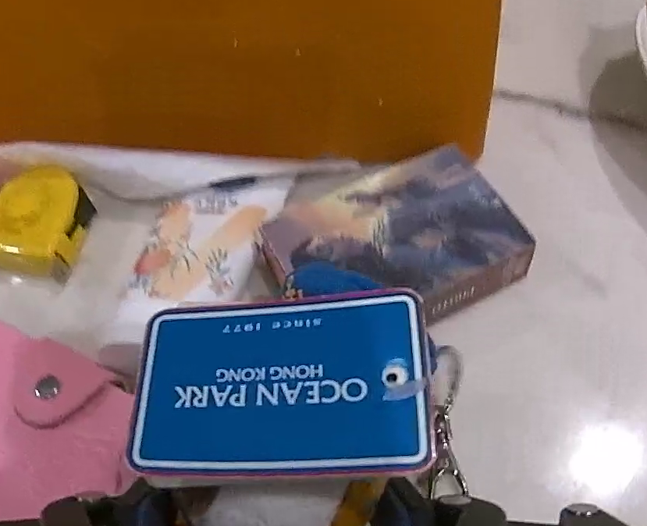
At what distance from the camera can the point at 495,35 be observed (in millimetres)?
195

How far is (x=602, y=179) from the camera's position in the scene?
244 mm

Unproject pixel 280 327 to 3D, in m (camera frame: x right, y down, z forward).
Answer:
(-0.008, 0.012, 0.108)

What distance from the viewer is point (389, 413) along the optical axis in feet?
0.316

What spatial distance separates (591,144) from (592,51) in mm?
80

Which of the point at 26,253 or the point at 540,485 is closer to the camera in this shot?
the point at 540,485

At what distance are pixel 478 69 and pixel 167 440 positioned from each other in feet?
0.572

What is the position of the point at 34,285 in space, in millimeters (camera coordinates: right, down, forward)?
(-130, 8, 242)

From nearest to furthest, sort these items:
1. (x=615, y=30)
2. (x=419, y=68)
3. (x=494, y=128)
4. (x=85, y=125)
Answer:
(x=419, y=68)
(x=85, y=125)
(x=494, y=128)
(x=615, y=30)

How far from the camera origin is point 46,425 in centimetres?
17.8

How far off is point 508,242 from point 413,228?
34 mm

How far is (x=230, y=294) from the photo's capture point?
0.205m

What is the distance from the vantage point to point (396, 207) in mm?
213

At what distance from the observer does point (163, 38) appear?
20.2cm

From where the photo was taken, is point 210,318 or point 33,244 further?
point 33,244

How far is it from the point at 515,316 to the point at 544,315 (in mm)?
12

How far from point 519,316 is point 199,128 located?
149 millimetres

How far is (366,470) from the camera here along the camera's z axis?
3.61 inches

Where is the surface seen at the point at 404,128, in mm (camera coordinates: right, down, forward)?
(34, -56, 236)

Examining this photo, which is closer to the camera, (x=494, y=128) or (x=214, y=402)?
(x=214, y=402)

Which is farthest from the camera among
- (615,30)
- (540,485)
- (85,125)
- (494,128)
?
(615,30)

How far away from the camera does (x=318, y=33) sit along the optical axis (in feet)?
0.652

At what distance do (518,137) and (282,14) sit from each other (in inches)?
5.01
